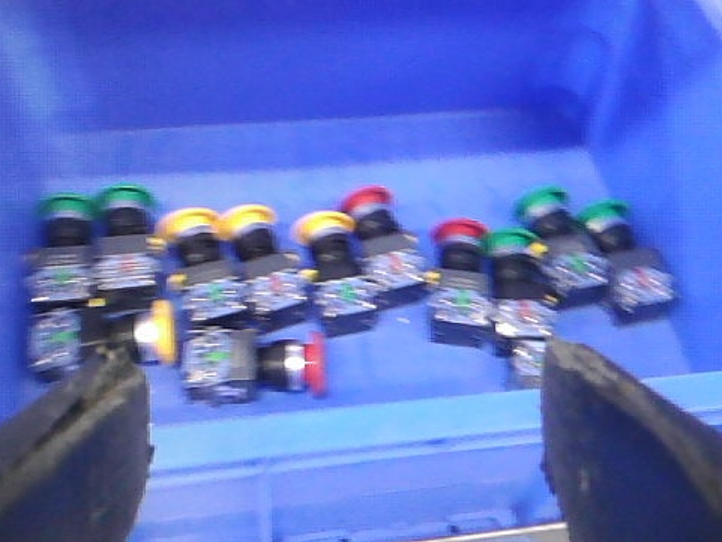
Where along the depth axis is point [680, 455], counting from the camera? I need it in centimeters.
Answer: 8.1 cm
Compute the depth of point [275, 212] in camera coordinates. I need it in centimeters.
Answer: 50.2 cm
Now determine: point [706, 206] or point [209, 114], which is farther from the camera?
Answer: Point [209, 114]
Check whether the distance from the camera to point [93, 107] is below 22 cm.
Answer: No
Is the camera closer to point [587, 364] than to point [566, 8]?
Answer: Yes
